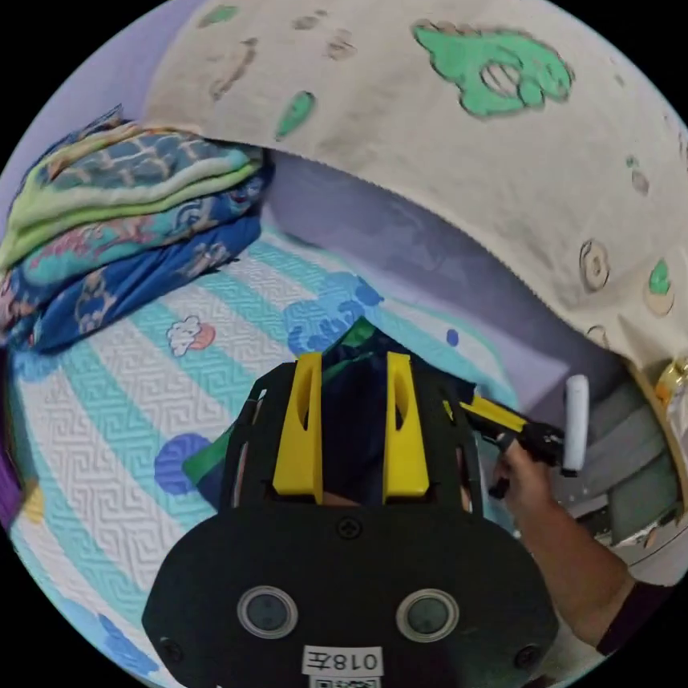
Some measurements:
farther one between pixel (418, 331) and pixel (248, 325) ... pixel (418, 331)
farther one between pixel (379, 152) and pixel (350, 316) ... pixel (350, 316)
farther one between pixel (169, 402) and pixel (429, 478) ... pixel (169, 402)
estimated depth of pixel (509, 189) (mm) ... 246
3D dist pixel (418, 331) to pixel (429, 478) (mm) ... 466
